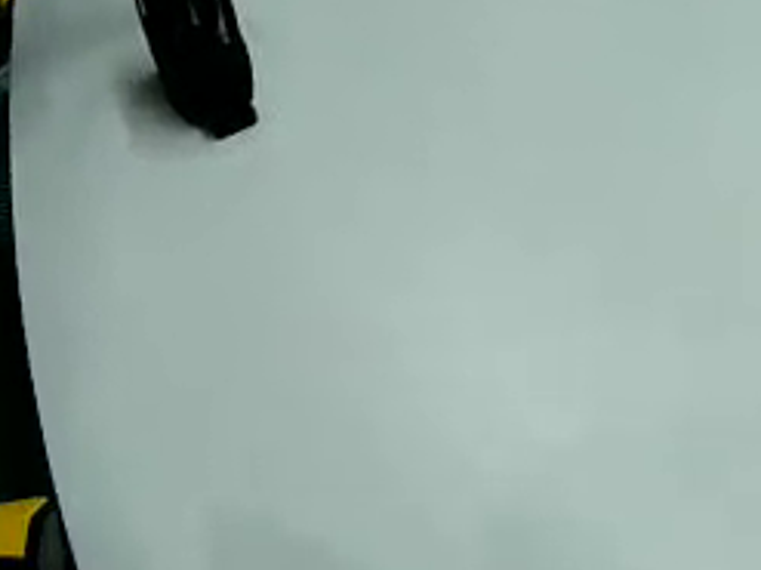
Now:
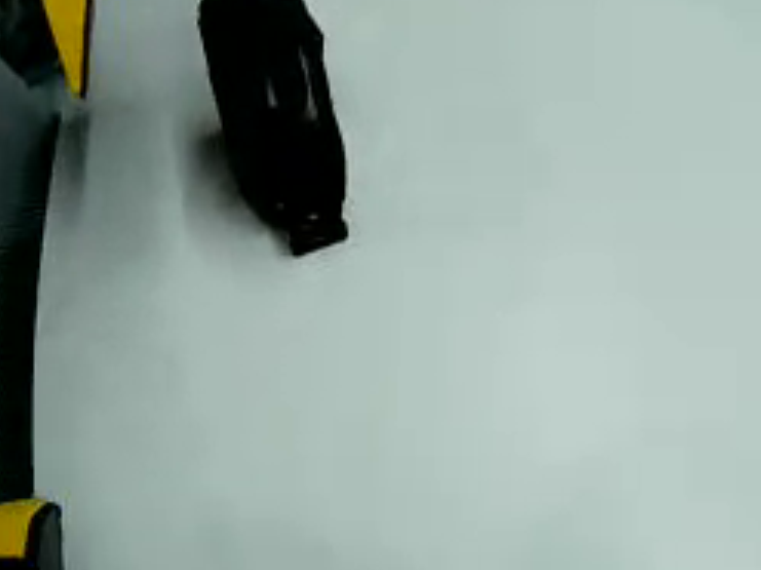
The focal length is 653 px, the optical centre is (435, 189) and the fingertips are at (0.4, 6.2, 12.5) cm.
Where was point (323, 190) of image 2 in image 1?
[235, 87]
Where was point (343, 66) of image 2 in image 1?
[245, 0]
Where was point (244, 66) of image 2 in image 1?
out of view
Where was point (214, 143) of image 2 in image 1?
[144, 82]
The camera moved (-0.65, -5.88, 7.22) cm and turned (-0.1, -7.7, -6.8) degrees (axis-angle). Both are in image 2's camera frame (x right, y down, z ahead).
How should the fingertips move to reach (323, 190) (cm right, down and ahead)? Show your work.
In image 1: (235, 87)
Lens distortion: small
With the camera's turn undone = (235, 87) rotated by (0.1, 7.7, 6.8) degrees = (340, 72)
Shift in y = 72 - 190 = -118 px
Pixels from centre = 72 - 189 = -117 px
Depth = (focal length * move down - pixels from centre * move ahead) / shift = (653 * (-5.88) - (-117) * 7.22) / (-118) = (-3839.64 - (-844.74)) / (-118) = -2994.9 / (-118) = 25.4 cm
Right of the camera = (x - centre x) * depth / focal length = (323 - 435) * 25.4 / 653 = -4.4 cm
Down from the camera = (y - centre y) * depth / focal length = (190 - 189) * 25.4 / 653 = 0.0 cm
From the fingertips = (right, down, depth) - fingertips = (-4.4, 0.0, 25.4) - (0.4, 6.2, 12.5) = (-4.8, -6.2, 12.9) cm
Between the fingers? no
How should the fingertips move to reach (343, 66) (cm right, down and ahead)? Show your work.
In image 1: (245, 0)
Lens distortion: too large to triangulate
Depth ~ 35.5 cm
Right of the camera ~ -5.1 cm
Down from the camera ~ -6.8 cm
From the fingertips = (right, down, depth) - fingertips = (-5.1, -6.8, 35.5) - (0.4, 6.2, 12.5) = (-5.5, -13.0, 23.0) cm
Between the fingers? no
